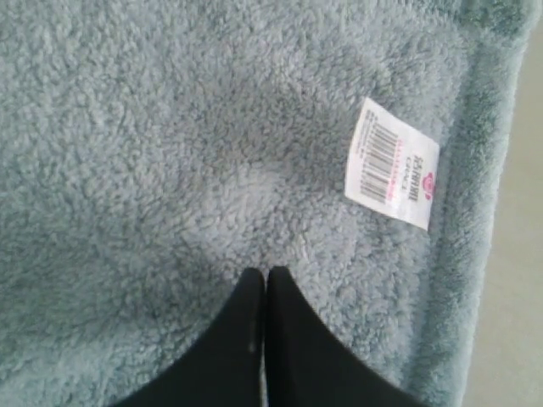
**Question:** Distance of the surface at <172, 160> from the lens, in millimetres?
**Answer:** Around 130 mm.

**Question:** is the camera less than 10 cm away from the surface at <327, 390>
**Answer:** Yes.

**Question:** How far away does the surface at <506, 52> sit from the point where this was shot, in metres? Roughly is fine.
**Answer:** Somewhere near 0.15 m.

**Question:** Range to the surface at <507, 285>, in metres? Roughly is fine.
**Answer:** The surface at <507, 285> sits about 0.15 m away.

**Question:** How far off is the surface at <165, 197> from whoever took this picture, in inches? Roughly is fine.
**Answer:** The camera is 5 in from the surface at <165, 197>.

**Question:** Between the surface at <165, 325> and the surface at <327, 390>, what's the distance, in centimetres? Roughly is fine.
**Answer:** My estimate is 7 cm.

